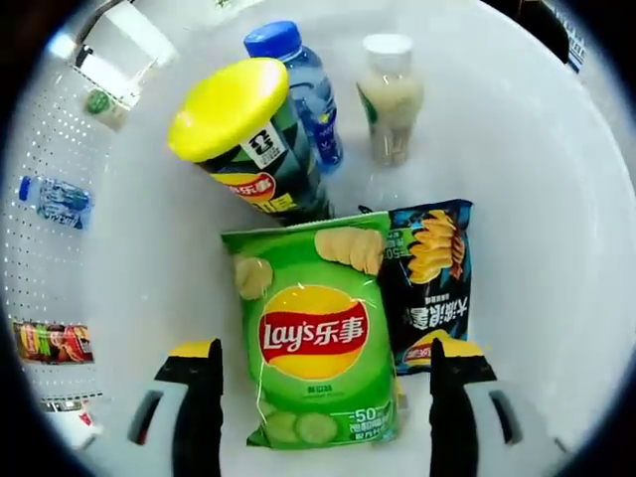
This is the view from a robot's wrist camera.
**How far away from the viewer does point [420, 375] sit?**
18.5 centimeters

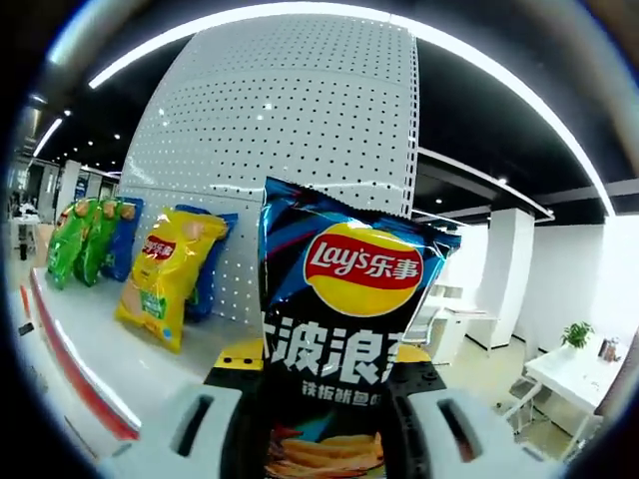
**How far away from the viewer does point [280, 111] sit?**
33.2 centimeters

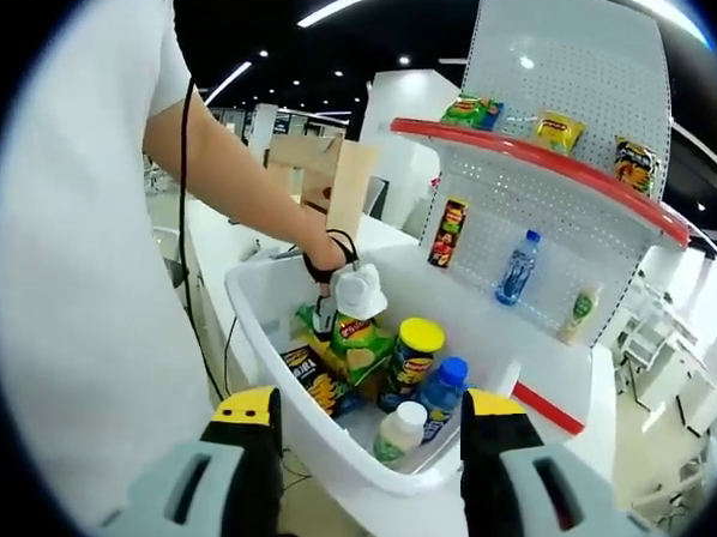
**How far away from the viewer does point [373, 97] sit?**
314.4 centimeters

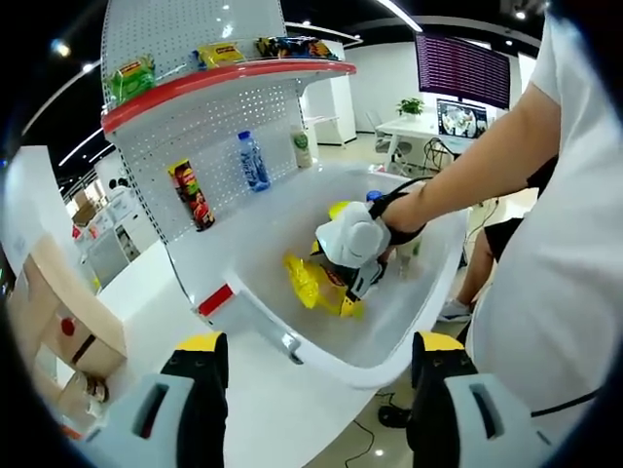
**How far away from the viewer does point [289, 309] sit?**
42.9 centimeters

